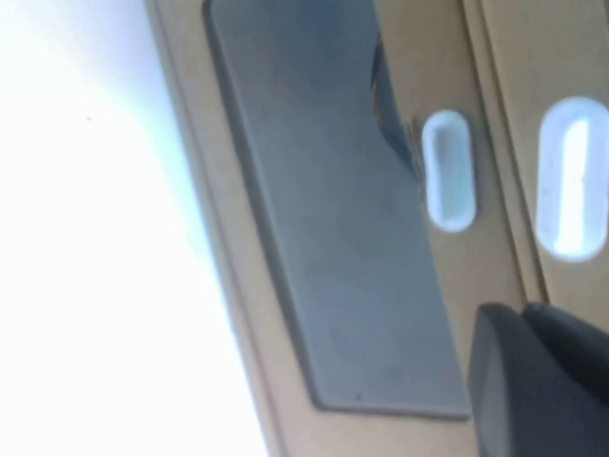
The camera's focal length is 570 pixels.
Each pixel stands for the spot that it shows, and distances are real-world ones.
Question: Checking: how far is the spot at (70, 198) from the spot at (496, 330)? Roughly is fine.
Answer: Close to 179 millimeters.

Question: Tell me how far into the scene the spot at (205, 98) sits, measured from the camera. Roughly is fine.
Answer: I'd say 280 millimeters.

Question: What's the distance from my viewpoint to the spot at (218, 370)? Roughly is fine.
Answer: That's 273 millimeters.

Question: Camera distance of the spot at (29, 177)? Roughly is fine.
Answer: Depth: 216 millimeters.

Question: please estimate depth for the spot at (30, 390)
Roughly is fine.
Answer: 206 millimeters or so.

